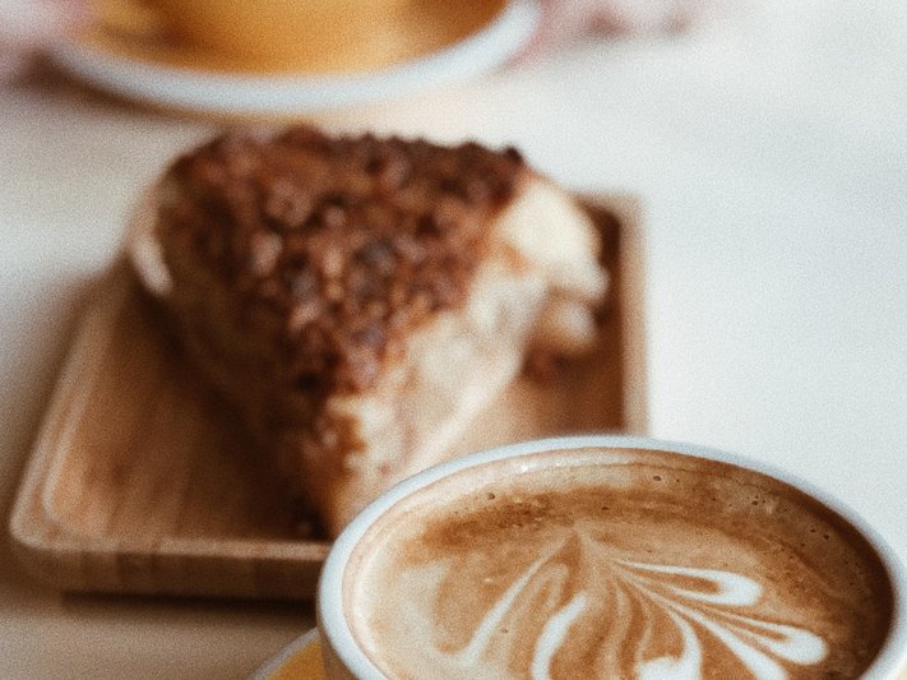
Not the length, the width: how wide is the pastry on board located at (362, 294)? ~104 mm
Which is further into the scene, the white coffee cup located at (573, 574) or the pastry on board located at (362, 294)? the pastry on board
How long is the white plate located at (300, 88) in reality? ~128 mm
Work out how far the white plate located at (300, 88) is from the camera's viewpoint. ~598 mm
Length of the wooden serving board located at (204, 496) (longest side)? ~139 mm
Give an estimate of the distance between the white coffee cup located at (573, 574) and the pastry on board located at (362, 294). ~130 mm
